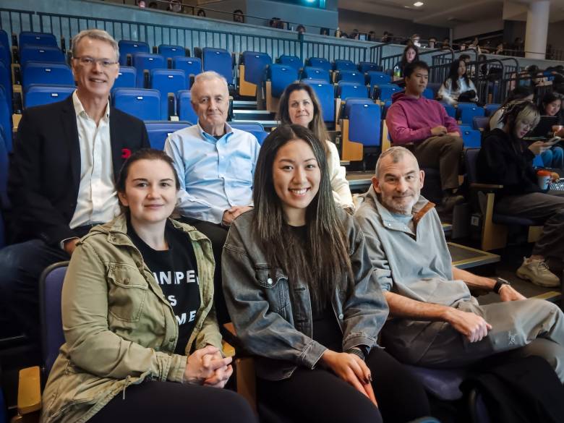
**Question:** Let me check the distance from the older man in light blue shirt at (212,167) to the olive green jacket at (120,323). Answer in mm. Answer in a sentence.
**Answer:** The estimated distance from the olive green jacket at (120,323) to the older man in light blue shirt at (212,167) is 1001 mm.

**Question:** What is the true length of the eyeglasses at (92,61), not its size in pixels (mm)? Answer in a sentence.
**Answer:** The longest visible dimension of the eyeglasses at (92,61) is 153 mm.

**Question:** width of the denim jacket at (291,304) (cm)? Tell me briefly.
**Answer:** In reality, the denim jacket at (291,304) is 50.0 cm wide.

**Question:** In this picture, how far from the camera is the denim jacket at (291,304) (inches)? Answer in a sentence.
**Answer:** From where the picture was taken, the denim jacket at (291,304) is about 69.4 in away.

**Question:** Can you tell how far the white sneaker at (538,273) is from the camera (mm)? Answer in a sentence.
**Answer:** The camera is separated from the white sneaker at (538,273) by 3187 mm.

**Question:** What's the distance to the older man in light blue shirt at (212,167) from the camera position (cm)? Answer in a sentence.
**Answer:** The older man in light blue shirt at (212,167) lies at roughly 249.2 cm from the camera.

